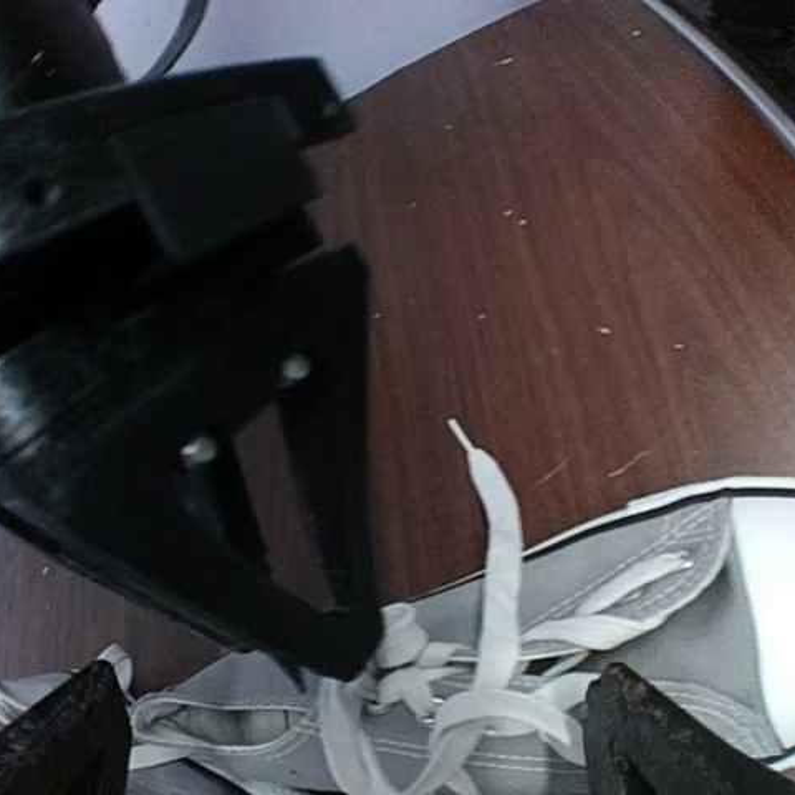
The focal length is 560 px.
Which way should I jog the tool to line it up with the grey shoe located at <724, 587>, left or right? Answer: Right
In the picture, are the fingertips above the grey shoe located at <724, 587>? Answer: No
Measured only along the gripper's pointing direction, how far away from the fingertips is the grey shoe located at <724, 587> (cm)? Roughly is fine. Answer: 2 cm
